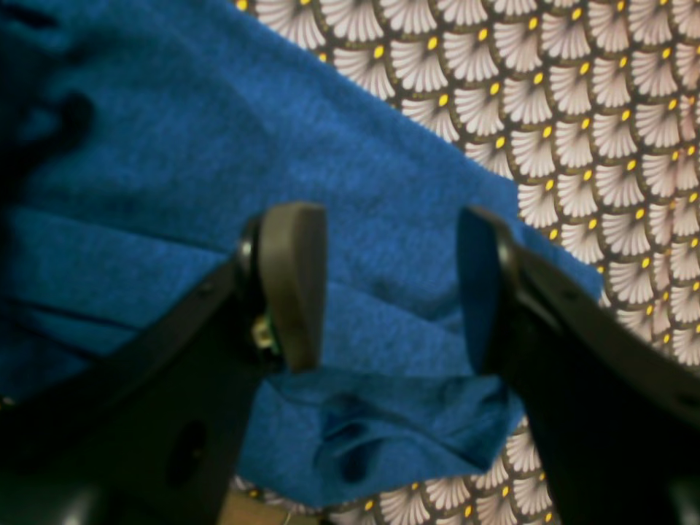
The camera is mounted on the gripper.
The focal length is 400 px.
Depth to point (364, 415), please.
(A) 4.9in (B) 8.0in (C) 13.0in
B
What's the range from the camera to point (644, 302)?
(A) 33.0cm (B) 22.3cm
B
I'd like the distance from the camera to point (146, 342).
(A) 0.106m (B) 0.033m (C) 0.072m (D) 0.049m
C
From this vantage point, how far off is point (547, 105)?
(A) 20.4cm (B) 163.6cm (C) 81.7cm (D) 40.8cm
A
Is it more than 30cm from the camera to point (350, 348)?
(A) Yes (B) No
B
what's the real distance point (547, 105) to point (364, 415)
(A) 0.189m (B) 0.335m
A
